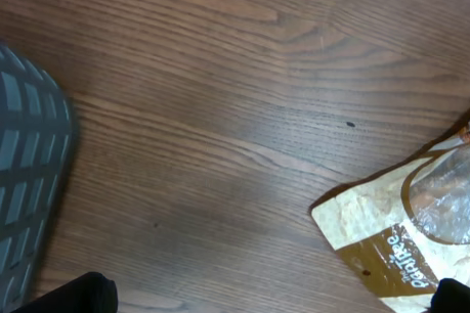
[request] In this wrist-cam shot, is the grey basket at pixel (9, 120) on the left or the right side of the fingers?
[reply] My answer: left.
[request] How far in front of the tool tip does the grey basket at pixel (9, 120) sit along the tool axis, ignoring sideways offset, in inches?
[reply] 4.2 in from the fingertips.
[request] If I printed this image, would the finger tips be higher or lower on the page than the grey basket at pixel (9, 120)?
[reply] In the image, the finger tips appear lower than the grey basket at pixel (9, 120).
